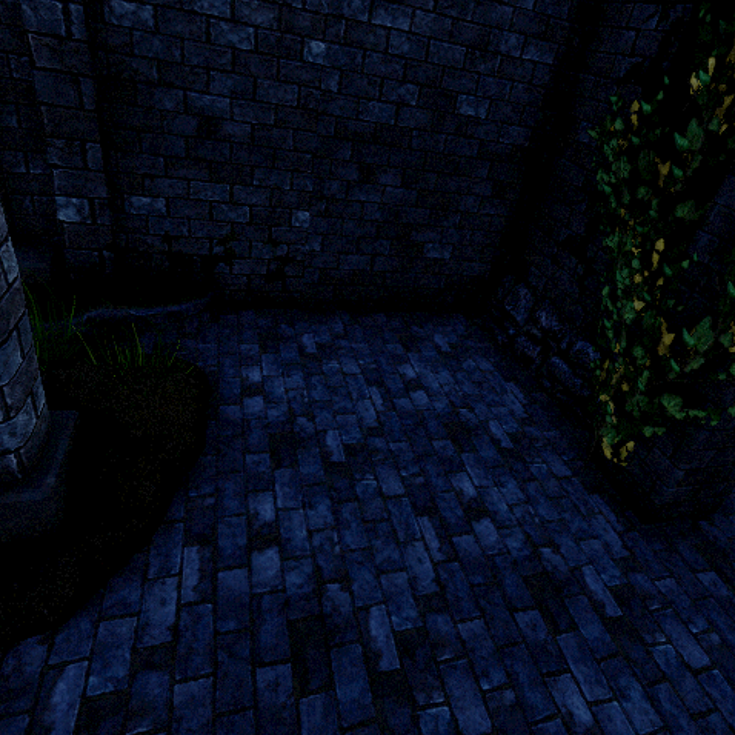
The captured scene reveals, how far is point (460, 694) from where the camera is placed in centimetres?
261

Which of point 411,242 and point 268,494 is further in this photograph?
point 411,242

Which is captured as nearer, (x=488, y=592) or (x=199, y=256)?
(x=488, y=592)

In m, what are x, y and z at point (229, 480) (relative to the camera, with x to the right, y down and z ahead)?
(-0.94, 0.78, 3.56)

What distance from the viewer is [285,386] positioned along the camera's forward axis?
14.7ft

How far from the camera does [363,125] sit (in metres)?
4.64

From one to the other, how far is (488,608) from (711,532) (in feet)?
6.91

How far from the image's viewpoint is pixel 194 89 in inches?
165

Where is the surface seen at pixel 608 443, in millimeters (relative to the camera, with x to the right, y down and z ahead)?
(2008, 623, 3970)

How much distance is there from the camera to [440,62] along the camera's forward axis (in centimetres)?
445

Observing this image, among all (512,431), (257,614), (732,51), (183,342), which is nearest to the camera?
(257,614)

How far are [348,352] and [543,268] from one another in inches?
92.5

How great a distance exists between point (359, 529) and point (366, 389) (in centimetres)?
155

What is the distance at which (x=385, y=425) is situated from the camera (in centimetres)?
426

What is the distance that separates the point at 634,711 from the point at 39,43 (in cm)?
590

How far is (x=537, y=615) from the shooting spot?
301cm

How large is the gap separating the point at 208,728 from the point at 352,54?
485 cm

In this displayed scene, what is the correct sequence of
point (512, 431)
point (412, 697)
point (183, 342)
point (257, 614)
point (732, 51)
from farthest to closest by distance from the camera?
point (183, 342), point (512, 431), point (732, 51), point (257, 614), point (412, 697)

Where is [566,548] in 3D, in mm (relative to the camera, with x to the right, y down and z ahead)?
(1424, 1272, 3448)

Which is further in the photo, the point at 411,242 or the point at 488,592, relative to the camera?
the point at 411,242

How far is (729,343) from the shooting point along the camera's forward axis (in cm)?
291

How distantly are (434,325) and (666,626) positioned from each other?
146 inches

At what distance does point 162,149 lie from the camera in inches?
174
